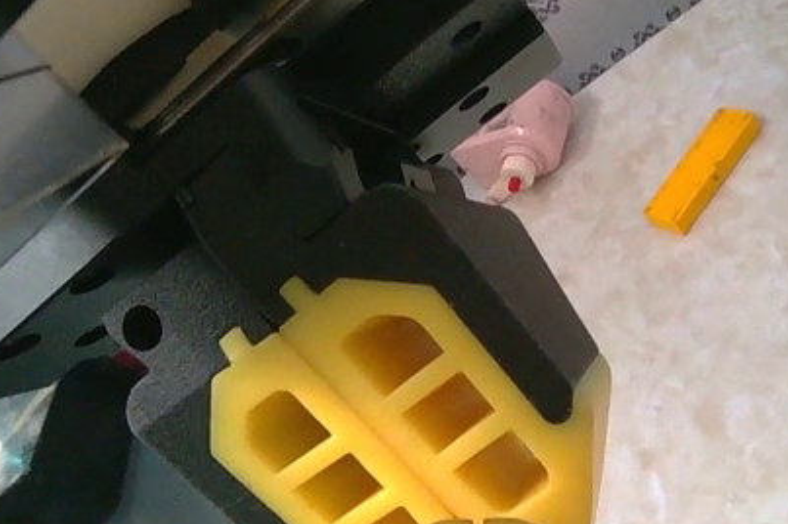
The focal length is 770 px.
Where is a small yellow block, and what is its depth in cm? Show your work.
Location: (730, 133)
Opposite edges: (661, 227), (744, 112)
Apparent size = √((744 − 661)² + (227 − 112)²) = 142 px
Physical size ≈ 9.4 cm
Depth = focal length × physical size / apparent size = 770 × 9.4 / 142 = 51.0 cm
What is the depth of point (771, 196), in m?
0.46
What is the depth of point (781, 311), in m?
0.41
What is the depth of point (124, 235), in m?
0.10
